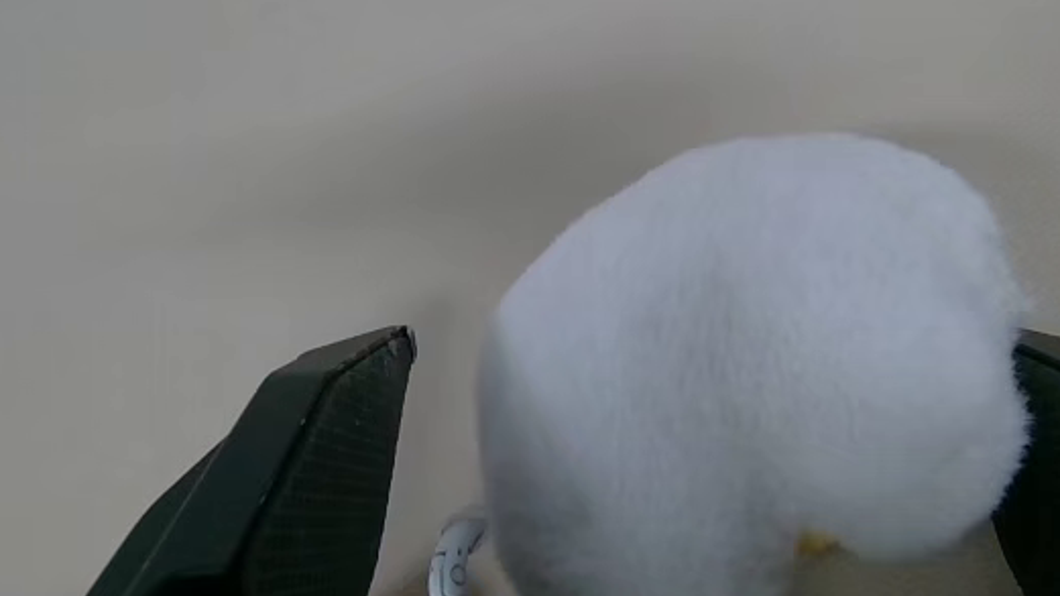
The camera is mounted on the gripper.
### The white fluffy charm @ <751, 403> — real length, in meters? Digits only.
0.062

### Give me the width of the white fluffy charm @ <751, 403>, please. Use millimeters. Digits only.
42

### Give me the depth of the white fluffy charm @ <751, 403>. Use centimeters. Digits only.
7.2

